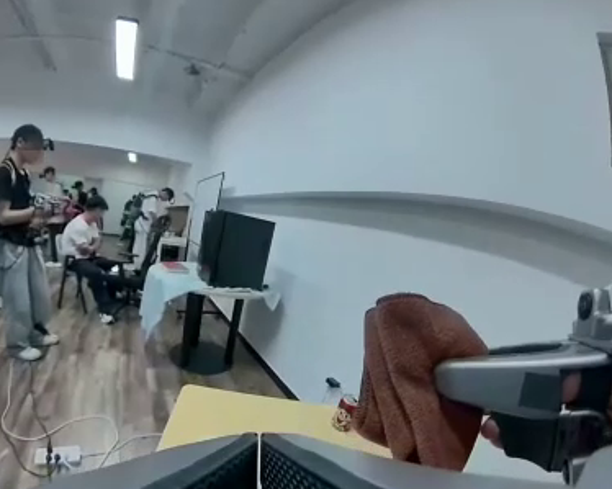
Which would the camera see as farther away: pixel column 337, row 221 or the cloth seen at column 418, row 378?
Farther: pixel column 337, row 221
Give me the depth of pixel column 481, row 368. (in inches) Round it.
5 inches from the camera.
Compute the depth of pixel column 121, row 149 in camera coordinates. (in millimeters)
Approximately 3596 millimeters.
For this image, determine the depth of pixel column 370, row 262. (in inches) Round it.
The depth is 56 inches.
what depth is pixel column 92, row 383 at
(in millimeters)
1078 millimeters from the camera.
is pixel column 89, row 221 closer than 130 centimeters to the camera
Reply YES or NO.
NO
